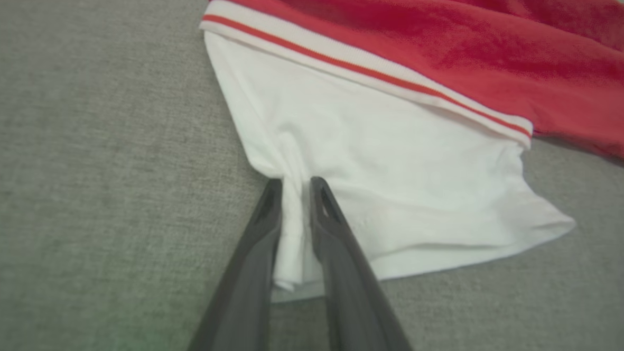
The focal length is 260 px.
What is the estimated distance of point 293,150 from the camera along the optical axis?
4.21 inches

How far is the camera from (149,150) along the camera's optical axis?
0.305ft

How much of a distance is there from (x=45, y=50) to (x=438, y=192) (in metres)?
0.18

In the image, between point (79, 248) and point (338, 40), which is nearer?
point (79, 248)

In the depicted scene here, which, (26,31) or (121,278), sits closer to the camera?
(121,278)

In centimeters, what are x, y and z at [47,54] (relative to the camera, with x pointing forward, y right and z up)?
(10.5, -11.7, 5.4)

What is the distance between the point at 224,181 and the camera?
9.4cm

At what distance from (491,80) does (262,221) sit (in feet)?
0.48

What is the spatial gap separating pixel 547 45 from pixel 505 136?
68 mm

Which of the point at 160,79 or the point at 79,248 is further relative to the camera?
the point at 160,79

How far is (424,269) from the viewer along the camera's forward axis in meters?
0.10

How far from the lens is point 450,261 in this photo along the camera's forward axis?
0.10 meters

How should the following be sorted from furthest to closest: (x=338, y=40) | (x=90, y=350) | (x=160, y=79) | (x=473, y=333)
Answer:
(x=338, y=40) → (x=160, y=79) → (x=473, y=333) → (x=90, y=350)

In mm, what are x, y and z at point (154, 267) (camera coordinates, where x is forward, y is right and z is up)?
(77, -48, -28)

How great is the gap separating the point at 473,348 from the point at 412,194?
55 millimetres

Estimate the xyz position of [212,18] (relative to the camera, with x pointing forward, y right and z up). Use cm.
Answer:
(12.3, -4.9, 7.7)

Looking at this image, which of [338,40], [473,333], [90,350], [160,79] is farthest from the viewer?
[338,40]

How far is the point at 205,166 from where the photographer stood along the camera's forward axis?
0.10 meters

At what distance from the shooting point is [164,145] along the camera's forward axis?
95 millimetres

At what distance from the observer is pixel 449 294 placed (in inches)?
3.63

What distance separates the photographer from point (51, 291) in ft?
0.23

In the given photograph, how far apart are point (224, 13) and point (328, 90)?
0.210 ft
